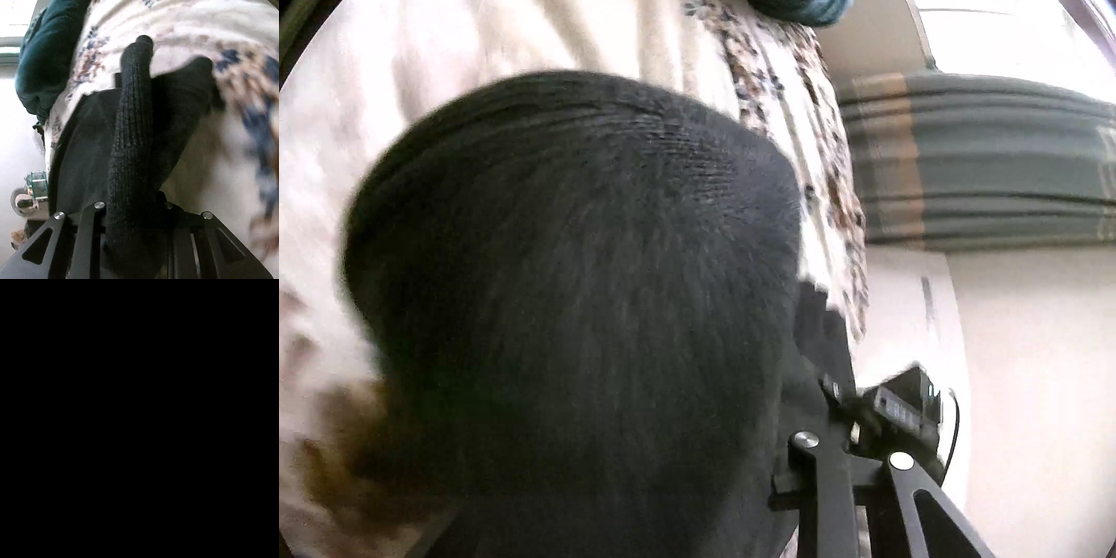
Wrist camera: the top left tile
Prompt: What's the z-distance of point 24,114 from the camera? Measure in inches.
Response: Somewhere near 58.8 in.

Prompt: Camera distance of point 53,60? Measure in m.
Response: It's 0.351 m away.

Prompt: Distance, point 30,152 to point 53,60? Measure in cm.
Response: It comes to 186.5 cm.

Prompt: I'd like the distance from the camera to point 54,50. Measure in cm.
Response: The depth is 33.9 cm.

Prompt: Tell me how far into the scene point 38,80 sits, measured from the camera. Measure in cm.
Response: I'd estimate 32.4 cm.

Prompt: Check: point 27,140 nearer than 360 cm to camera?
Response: Yes

